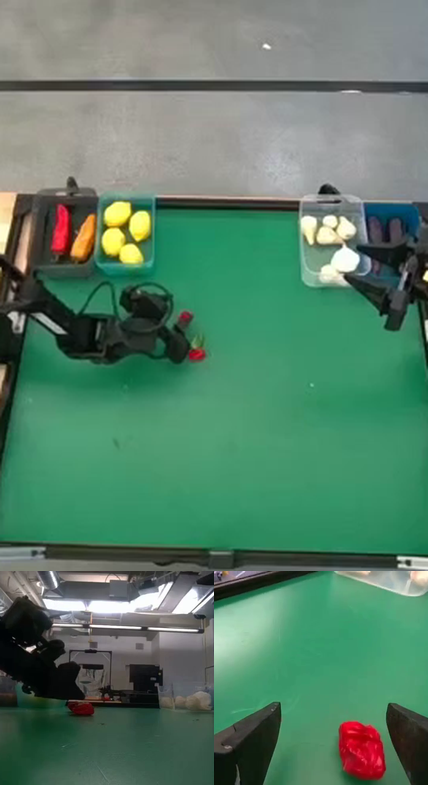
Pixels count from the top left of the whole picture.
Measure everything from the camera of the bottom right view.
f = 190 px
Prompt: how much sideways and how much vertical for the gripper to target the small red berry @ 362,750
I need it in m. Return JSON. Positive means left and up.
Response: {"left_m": -0.018, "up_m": -0.019}

